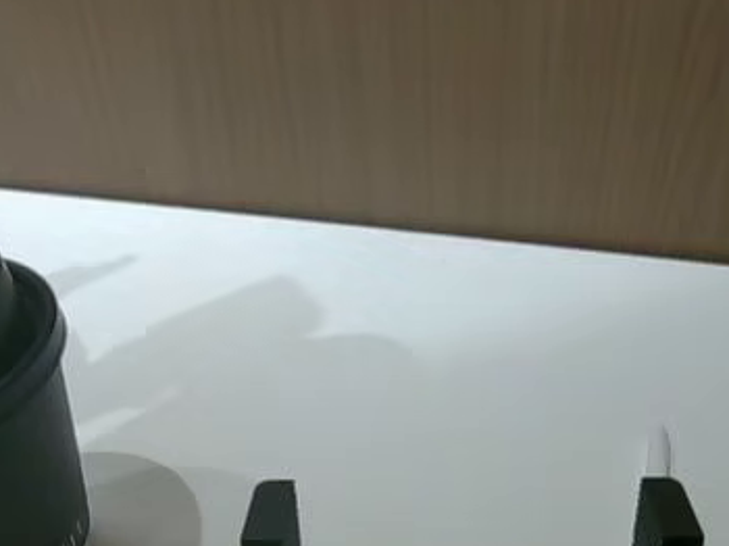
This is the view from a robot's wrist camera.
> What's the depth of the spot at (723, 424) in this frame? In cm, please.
32.1 centimetres.
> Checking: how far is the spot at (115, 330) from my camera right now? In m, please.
0.391 metres.
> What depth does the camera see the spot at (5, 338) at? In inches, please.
8.3 inches.
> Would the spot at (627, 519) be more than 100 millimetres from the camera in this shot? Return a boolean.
True
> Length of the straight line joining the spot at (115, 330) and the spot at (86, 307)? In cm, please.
2.7 centimetres.
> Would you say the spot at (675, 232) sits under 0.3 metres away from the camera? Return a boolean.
False
